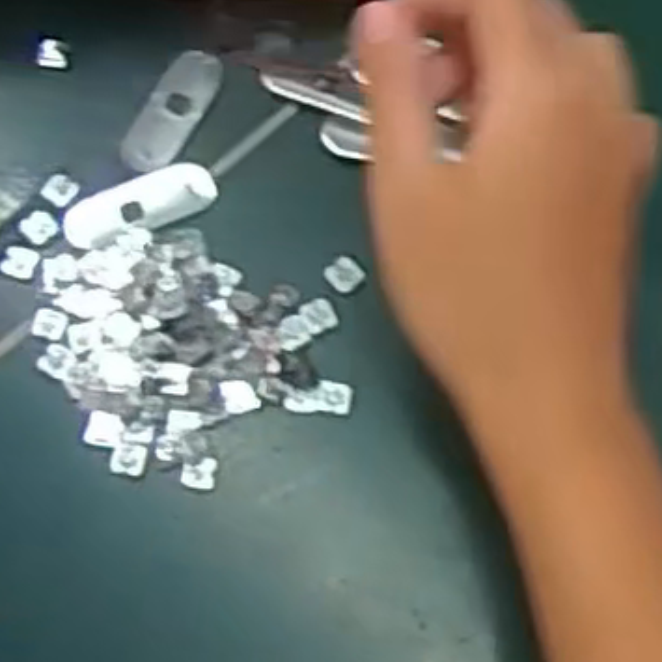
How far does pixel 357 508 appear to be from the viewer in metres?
0.41

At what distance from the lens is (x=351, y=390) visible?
415 millimetres

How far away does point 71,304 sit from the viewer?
428mm

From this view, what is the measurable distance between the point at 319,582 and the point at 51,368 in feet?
0.36

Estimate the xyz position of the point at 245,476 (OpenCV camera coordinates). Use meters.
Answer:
(-0.027, 0.046, 0.410)

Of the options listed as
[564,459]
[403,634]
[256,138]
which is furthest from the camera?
[256,138]

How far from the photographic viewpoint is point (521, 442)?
32.4cm

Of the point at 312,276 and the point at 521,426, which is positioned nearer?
the point at 521,426

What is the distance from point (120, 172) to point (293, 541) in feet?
0.45

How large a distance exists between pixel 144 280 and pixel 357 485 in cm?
9.7

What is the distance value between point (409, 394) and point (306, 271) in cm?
5.4

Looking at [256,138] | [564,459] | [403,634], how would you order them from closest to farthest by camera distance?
[564,459]
[403,634]
[256,138]

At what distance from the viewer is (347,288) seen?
0.43 m

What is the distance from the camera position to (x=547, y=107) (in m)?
0.35

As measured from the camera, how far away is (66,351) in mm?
422

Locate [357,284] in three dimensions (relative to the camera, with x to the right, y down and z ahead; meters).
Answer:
(0.009, -0.015, 0.426)

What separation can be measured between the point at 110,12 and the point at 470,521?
0.22m

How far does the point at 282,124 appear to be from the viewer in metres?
0.45

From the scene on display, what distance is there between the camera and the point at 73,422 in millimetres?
415

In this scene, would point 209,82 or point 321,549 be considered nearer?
point 321,549

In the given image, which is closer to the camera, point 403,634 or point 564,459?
point 564,459

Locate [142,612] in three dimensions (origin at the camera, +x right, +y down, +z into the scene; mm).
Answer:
(-57, 86, 402)

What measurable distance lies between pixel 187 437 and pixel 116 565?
4.5cm
